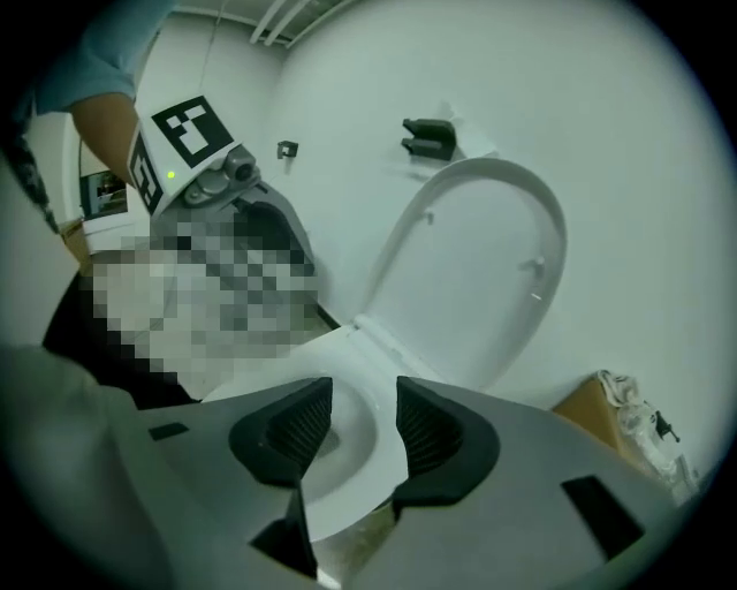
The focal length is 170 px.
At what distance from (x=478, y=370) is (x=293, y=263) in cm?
39.0

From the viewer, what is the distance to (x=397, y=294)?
45.4 cm

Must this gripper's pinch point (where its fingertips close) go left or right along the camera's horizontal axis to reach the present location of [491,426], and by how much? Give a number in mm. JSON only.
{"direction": "right", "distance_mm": 47}

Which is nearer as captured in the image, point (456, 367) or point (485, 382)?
point (485, 382)

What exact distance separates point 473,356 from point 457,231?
0.274 m

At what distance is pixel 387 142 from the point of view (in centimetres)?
59.6

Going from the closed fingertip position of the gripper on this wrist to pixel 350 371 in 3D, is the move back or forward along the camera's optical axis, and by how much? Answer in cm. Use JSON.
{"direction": "forward", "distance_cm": 27.6}

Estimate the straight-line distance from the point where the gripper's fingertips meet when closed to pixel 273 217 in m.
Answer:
0.171

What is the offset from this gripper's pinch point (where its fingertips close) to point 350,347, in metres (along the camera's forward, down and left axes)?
(0.331, 0.091, 0.037)

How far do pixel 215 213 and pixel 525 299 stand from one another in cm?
45.0

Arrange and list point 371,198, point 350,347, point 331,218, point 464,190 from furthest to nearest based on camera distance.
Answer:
1. point 331,218
2. point 371,198
3. point 350,347
4. point 464,190

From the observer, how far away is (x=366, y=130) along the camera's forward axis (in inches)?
25.36

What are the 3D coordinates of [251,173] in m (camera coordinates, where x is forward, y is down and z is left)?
(0.123, -0.107, 0.105)

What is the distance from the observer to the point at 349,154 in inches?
29.19

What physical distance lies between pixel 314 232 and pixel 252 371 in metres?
0.907

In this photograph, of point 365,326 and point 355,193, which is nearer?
point 365,326

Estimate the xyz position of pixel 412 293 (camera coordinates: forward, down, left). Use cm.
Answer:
(42.8, 0.4, -11.2)

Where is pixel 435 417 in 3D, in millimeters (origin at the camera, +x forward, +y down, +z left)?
(60, 52, -28)

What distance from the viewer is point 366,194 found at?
72.4cm

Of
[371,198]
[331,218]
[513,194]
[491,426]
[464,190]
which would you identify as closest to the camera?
[491,426]

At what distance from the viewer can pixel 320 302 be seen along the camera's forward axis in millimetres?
1126

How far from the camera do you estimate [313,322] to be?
109.2cm

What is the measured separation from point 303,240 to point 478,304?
344 millimetres

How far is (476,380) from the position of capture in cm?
30.8

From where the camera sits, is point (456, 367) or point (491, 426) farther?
point (456, 367)

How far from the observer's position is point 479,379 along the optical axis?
302mm

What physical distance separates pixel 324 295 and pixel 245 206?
3.169 feet
